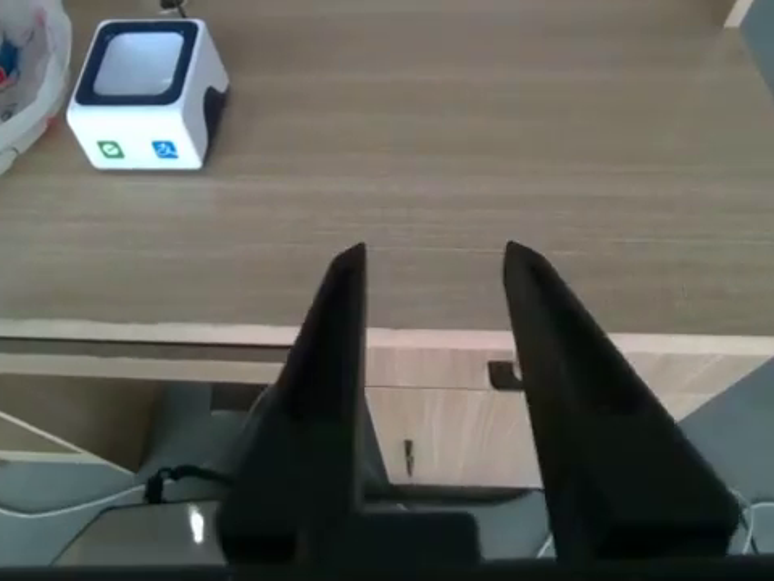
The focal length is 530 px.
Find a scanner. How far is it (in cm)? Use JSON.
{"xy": [145, 112], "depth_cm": 39.9}
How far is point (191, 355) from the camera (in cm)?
46.1
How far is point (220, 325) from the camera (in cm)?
36.5
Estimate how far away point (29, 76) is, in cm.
50.8
